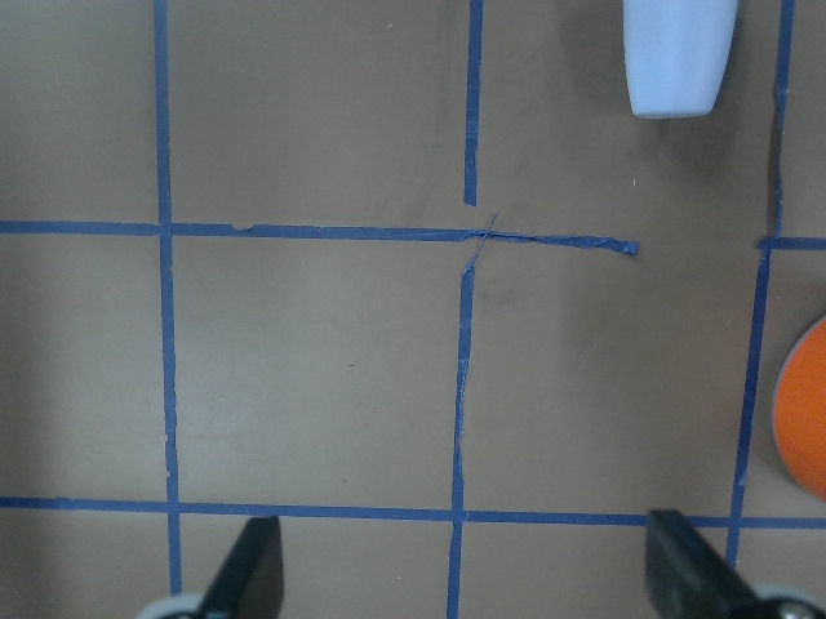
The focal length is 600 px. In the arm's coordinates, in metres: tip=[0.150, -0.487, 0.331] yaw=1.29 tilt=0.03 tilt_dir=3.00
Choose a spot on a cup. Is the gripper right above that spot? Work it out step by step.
Cup: pixel (678, 58)
Where the gripper would land: (435, 351)
Gap right in the picture ≈ 0.167 m
Gap up in the picture ≈ 0.205 m
Picture right, in the arm's axes = (cos(yaw), sin(yaw)) = (cos(1.29), sin(1.29)) = (0.277, 0.961)
Picture up, in the arm's axes = (-sin(yaw), cos(yaw)) = (-0.961, 0.277)
Move = gap right × picture right + gap up × picture up = 0.167 × (0.277, 0.961) + 0.205 × (-0.961, 0.277) = (-0.151, 0.217) m
Goal = tip + move = (0.150, -0.487) + (-0.151, 0.217) = (-0.001, -0.270) m
Distance to move = √((-0.151)² + 0.217²) = 0.264 m
Lined up (within 0.02 m)? 0.264 ≥ 0.02, so no
